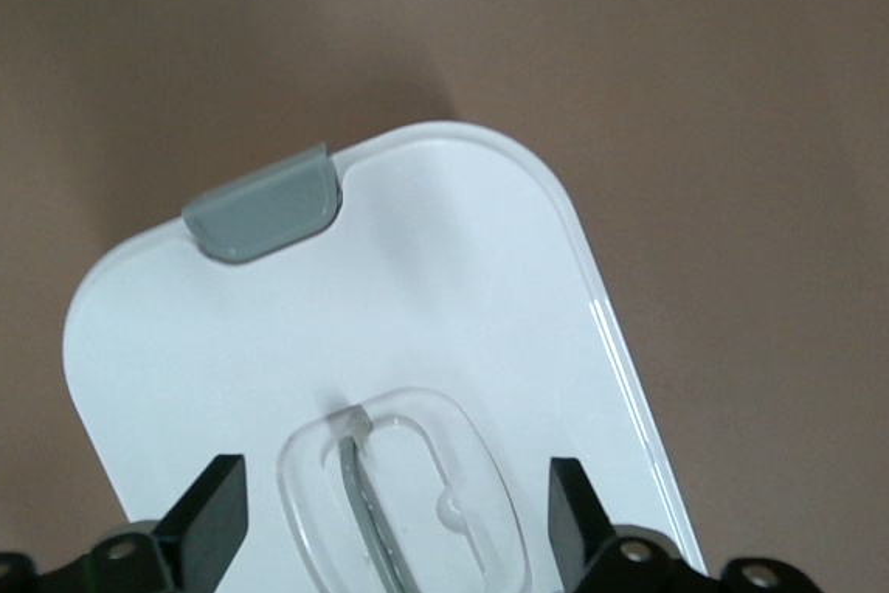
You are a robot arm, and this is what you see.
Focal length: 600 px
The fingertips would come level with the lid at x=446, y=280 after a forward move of 93 millimeters.
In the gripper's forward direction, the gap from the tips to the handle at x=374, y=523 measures 100 millimeters.
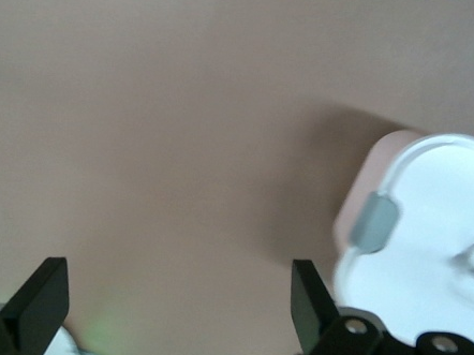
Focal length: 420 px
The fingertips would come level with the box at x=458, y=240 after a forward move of 269 millimeters.
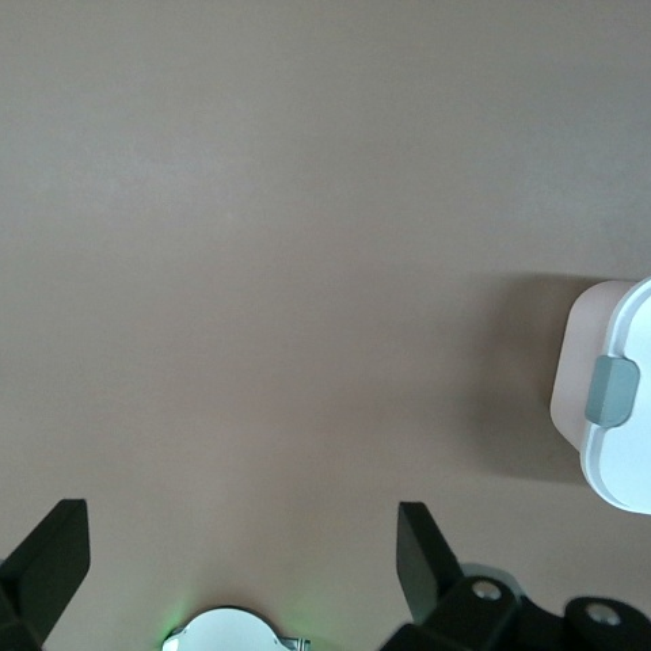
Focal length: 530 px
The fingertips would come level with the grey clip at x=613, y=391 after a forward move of 313 millimeters.
